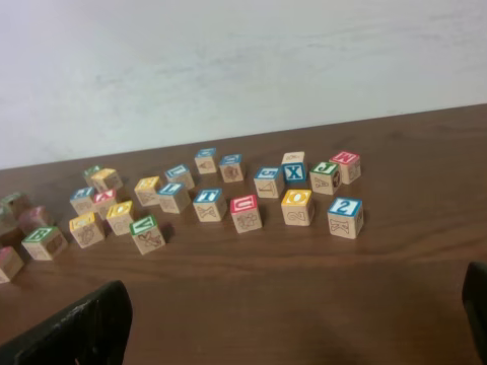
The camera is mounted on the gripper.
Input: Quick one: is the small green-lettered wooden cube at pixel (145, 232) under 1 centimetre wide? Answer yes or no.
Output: no
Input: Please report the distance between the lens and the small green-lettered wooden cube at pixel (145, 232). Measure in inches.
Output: It's roughly 14.8 inches from the lens.
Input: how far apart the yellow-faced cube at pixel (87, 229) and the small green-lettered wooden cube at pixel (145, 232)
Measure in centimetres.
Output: The distance is about 9.5 centimetres.
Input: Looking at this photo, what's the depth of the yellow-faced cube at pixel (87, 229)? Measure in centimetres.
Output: I'd estimate 41.1 centimetres.
